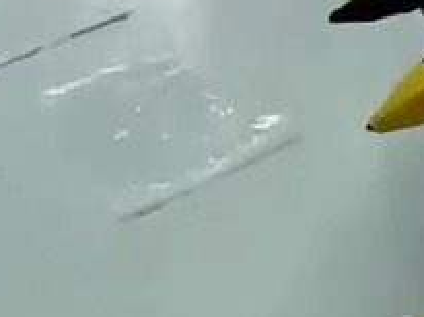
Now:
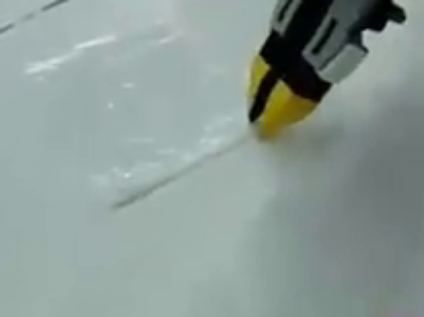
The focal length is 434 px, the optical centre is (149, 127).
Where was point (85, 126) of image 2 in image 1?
[101, 147]
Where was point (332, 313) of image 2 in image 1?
out of view
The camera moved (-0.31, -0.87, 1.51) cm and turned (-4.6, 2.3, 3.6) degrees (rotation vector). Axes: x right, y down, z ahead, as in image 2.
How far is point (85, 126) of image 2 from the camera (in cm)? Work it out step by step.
Same point in image 1: (101, 147)
Lens distortion: small
Corrected for the turn = (101, 147) rotated by (4.6, -2.3, -3.6) degrees = (84, 116)
Disparity in y = 116 - 126 = -10 px
Pixels from centre = 116 - 127 = -11 px
Depth = (focal length × move down - pixels from centre × move ahead) / disparity = (434 × (-0.87) - (-11) × 1.51) / (-10) = (-377.58 - (-16.61)) / (-10) = -360.97 / (-10) = 36.1 cm
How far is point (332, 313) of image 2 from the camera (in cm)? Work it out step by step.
Same point in image 1: out of view, so can't triangulate
Depth by eye ≈ 19.7 cm
